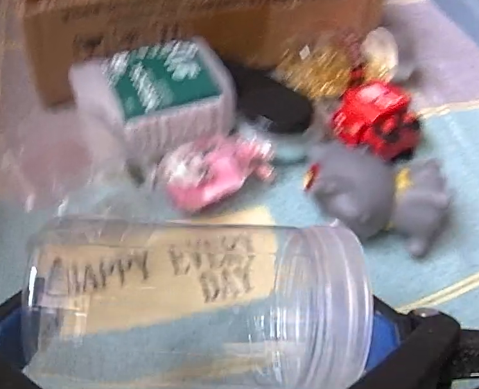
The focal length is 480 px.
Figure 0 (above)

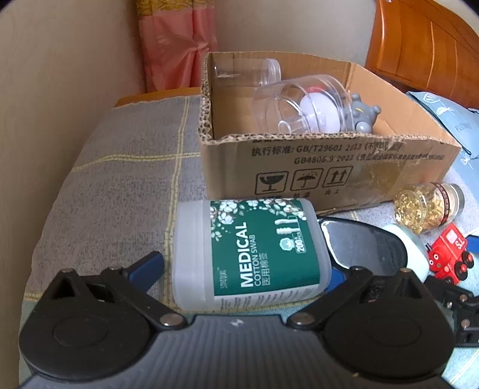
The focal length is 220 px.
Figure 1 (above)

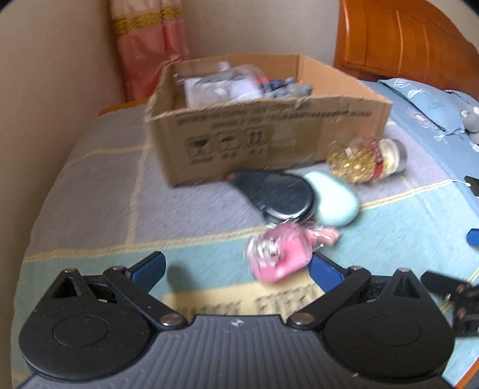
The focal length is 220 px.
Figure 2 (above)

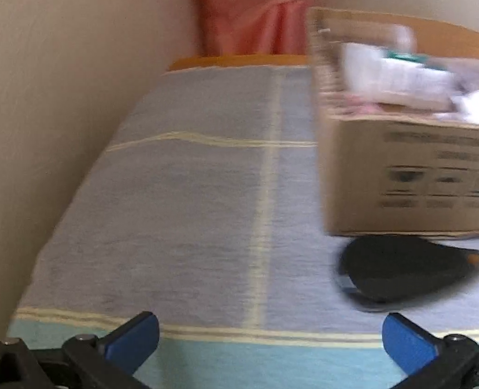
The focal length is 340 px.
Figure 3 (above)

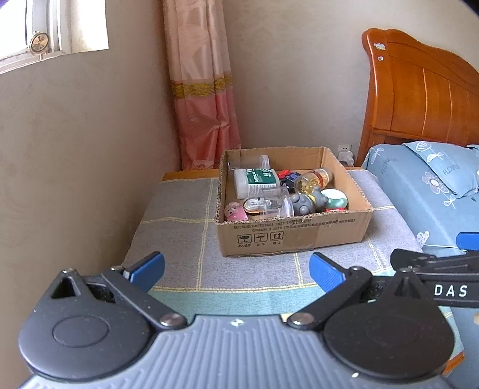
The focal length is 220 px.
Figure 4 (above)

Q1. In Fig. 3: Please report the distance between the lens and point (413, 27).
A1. The camera is 12.0 inches from point (413, 27).

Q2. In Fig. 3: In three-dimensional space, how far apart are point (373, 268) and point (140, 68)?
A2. roughly 16.2 inches

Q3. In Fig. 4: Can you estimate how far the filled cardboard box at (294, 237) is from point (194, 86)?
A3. approx 24.0 inches

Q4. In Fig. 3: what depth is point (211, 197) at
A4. About 8.4 inches.

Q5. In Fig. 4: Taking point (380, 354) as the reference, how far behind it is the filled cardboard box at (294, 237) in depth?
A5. Close to 11.4 inches.

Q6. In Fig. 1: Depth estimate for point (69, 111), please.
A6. Approximately 10.1 inches.

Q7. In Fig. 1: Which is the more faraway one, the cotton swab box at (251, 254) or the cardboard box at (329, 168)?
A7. The cardboard box, I'd say.

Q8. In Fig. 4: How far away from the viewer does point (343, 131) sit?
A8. I'd estimate 43.8 inches.

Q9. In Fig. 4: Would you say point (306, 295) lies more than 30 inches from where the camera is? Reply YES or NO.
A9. NO

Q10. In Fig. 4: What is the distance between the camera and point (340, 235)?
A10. Point (340, 235) sits about 13.1 inches away.

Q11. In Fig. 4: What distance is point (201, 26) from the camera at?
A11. That's 21.1 inches.

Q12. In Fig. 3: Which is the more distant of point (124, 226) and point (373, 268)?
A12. My answer is point (124, 226).

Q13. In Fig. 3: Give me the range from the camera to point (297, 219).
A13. 7.7 inches.

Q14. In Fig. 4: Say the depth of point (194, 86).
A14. About 26.7 inches.

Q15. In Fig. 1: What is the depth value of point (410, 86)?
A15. About 27.5 inches from the camera.

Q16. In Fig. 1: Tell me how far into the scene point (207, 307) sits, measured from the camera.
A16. Approximately 4.1 inches.

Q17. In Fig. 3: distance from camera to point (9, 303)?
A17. 8.3 inches or so.

